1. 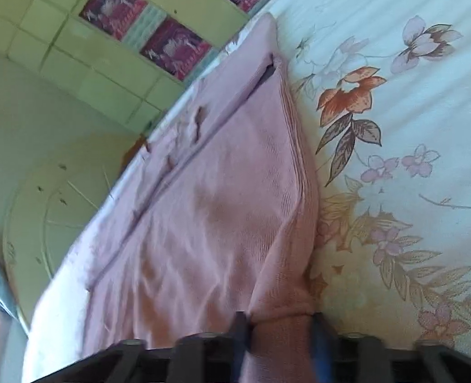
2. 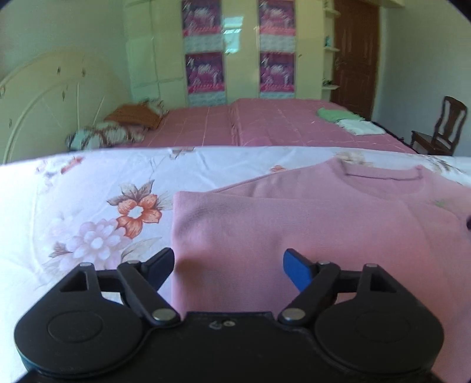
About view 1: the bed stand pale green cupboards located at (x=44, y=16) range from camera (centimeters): 210.7
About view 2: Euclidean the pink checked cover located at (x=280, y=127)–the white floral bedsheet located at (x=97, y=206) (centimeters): 105.0
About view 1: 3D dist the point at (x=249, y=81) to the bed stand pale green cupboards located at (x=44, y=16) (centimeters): 266.3
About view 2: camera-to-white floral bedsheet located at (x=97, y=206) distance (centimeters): 22.0
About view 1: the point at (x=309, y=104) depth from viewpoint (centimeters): 26.2
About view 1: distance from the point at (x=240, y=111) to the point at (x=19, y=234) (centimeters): 151.1
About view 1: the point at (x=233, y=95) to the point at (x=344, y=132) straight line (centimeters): 22.1
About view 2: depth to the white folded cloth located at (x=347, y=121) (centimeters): 116.9
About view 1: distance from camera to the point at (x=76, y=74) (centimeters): 245.3
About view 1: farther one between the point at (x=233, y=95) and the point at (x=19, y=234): point at (x=19, y=234)
